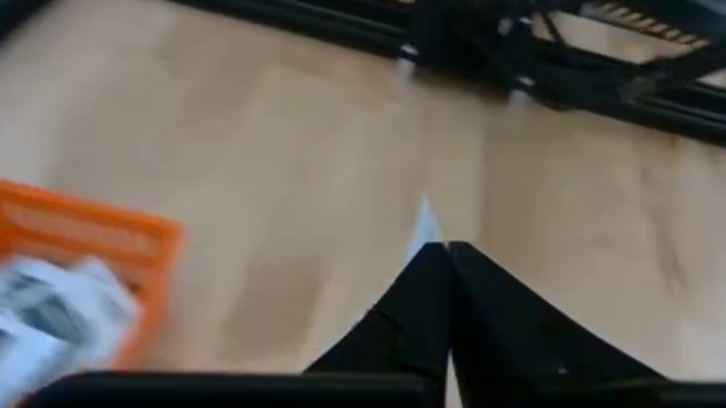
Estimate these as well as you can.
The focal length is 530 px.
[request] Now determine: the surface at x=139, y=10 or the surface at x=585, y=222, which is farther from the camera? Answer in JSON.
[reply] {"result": "surface at x=139, y=10"}
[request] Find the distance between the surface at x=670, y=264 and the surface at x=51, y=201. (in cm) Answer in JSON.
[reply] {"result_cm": 40.0}
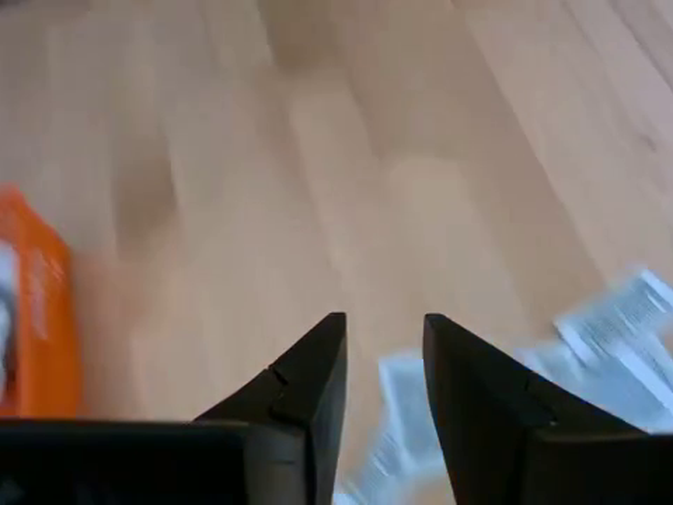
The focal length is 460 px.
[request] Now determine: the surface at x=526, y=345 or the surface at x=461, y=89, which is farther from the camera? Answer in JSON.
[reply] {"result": "surface at x=461, y=89"}
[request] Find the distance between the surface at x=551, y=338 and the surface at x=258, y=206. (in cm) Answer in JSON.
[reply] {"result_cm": 19.3}
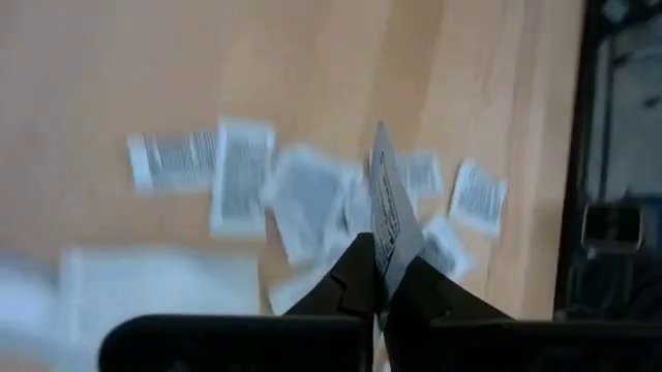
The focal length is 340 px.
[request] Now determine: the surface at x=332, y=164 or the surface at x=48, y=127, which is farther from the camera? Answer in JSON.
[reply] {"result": "surface at x=332, y=164"}
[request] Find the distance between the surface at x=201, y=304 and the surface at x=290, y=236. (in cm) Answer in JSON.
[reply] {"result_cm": 5.9}
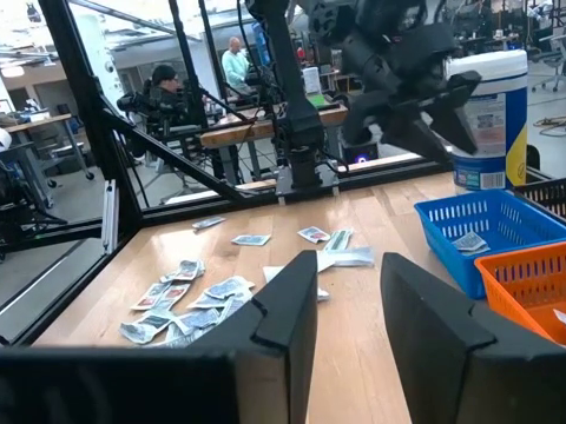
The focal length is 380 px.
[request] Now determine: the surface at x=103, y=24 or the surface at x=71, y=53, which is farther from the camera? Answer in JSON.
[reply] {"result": "surface at x=103, y=24"}
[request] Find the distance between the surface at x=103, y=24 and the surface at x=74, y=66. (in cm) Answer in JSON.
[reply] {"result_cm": 350.3}
